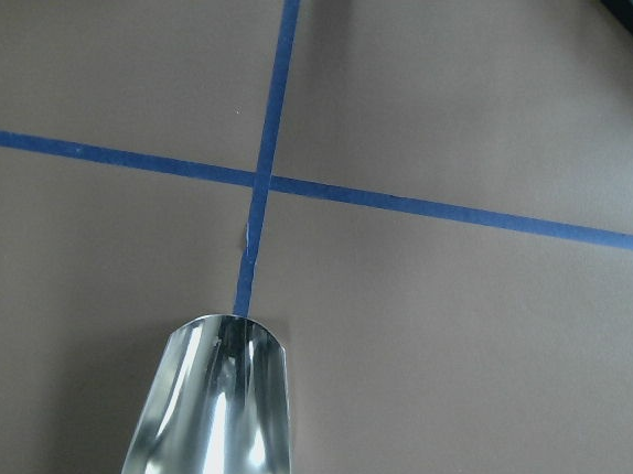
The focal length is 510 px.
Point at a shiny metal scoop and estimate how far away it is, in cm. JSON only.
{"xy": [208, 458], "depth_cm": 30.6}
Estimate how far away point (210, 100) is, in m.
0.33
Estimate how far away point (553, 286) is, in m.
0.35
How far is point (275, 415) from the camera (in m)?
0.32
